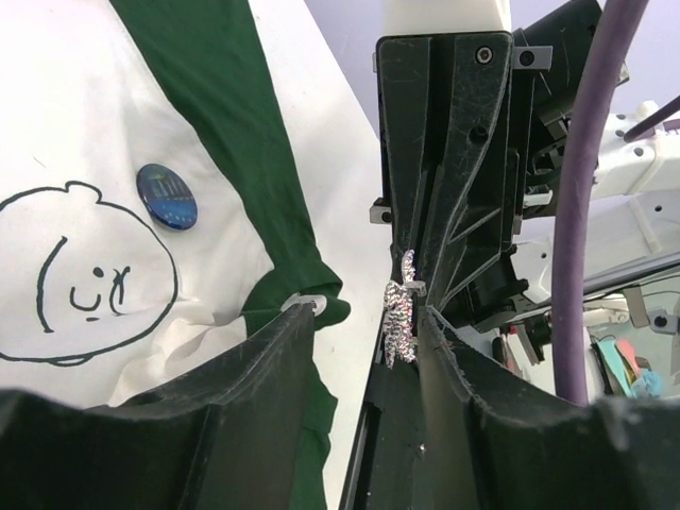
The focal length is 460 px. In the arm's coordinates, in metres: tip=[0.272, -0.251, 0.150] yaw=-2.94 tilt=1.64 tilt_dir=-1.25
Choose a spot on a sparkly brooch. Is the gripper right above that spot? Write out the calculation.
Sparkly brooch: at (396, 315)
Where the gripper would land: (89, 412)
Error right in the picture ≈ 0.015 m
Error up in the picture ≈ 0.008 m
Picture right, in the arm's axes = (cos(yaw), sin(yaw)) = (cos(-2.94), sin(-2.94)) = (-0.980, -0.200)
Picture up, in the arm's axes = (-sin(yaw), cos(yaw)) = (0.200, -0.980)
Move = error right × picture right + error up × picture up = 0.015 × (-0.980, -0.200) + 0.008 × (0.200, -0.980) = (-0.013, -0.011) m
New position = tip + move = (0.272, -0.251) + (-0.013, -0.011) = (0.259, -0.262) m
Length of the move = √((-0.013)² + (-0.011)²) = 0.017 m
Lined up (within 0.02 m)? 0.017 < 0.02, so yes
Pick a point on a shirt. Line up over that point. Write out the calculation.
Shirt: at (49, 117)
Where the gripper would land: (89, 412)
Error right in the picture ≈ -0.091 m
Error up in the picture ≈ 0.115 m
Picture right, in the arm's axes = (cos(yaw), sin(yaw)) = (cos(-2.94), sin(-2.94)) = (-0.980, -0.200)
Picture up, in the arm's axes = (-sin(yaw), cos(yaw)) = (0.200, -0.980)
Move = error right × picture right + error up × picture up = -0.091 × (-0.980, -0.200) + 0.115 × (0.200, -0.980) = (0.112, -0.095) m
New position = tip + move = (0.272, -0.251) + (0.112, -0.095) = (0.384, -0.346) m
Length of the move = √(0.112² + (-0.095)²) = 0.147 m
Lined up already (within 0.02 m)? 0.147 ≥ 0.02, so no
